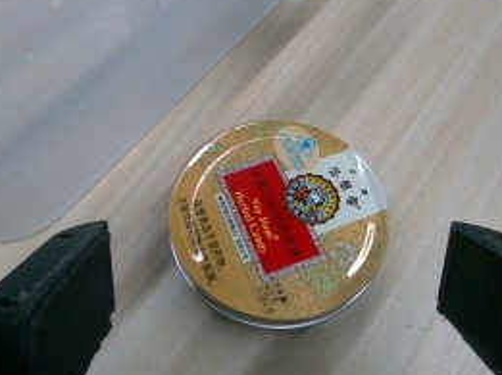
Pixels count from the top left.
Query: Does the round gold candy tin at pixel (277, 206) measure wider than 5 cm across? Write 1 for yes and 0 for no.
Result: 1
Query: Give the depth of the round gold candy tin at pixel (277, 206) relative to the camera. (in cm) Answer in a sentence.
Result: Along the camera's viewing axis, the round gold candy tin at pixel (277, 206) is 13.4 cm out.
